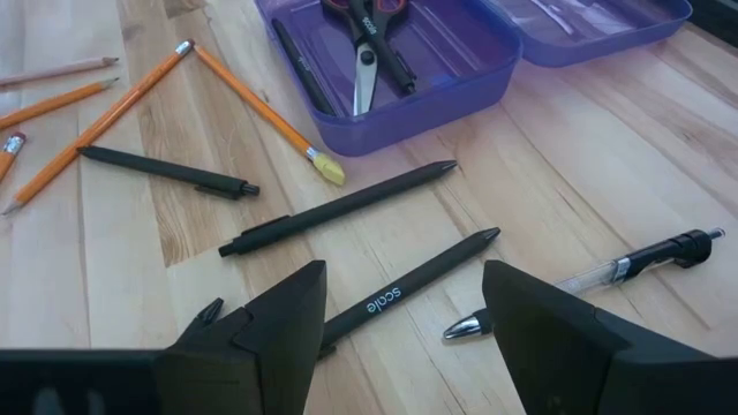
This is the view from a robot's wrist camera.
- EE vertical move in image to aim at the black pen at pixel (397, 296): Down.
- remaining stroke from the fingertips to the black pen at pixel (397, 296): 0.061 m.
